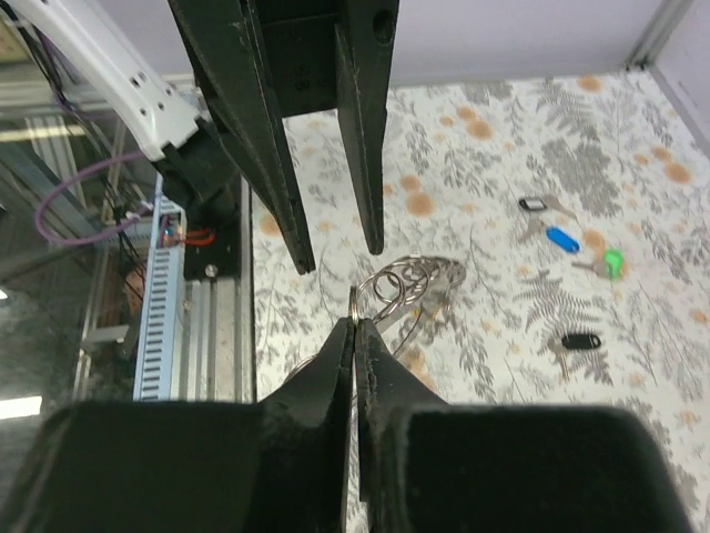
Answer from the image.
Of the surface at (263, 16) and the surface at (78, 208), which has the smaller depth? Looks like the surface at (263, 16).
Camera-to-surface at (119, 314) range in mm? The camera is 523 millimetres from the surface at (119, 314).
Estimate how far from the lens the surface at (639, 76) is. Use mm. Estimated at 757 millimetres.
how far is the surface at (119, 314) from the surface at (165, 68) in real life
Use mm. They're about 435 millimetres apart.
